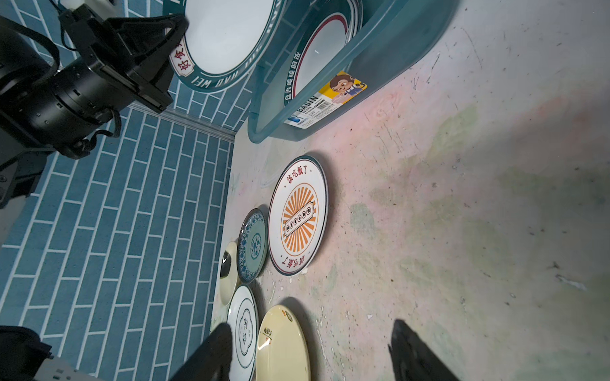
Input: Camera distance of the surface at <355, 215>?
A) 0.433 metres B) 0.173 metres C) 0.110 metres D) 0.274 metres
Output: D
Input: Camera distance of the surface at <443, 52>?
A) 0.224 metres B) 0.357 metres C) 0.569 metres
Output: A
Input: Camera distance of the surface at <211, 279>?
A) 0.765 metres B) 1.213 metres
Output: A
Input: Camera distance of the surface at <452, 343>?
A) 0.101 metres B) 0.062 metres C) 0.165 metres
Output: C
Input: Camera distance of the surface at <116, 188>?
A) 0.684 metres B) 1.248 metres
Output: A
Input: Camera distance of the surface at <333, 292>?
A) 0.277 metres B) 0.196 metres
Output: A
